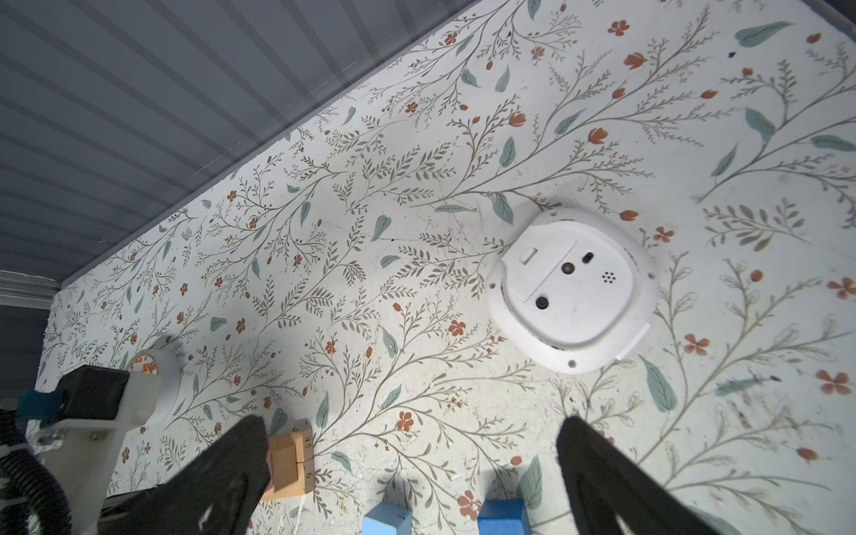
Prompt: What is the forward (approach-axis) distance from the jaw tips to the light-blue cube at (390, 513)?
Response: approx. 0.067 meters

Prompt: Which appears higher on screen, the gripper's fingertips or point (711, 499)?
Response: the gripper's fingertips

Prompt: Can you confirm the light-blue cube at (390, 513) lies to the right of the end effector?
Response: no

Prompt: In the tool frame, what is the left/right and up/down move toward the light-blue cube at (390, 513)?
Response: left 0.016 meters / down 0.189 meters

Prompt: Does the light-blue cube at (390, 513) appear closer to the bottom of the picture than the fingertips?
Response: yes

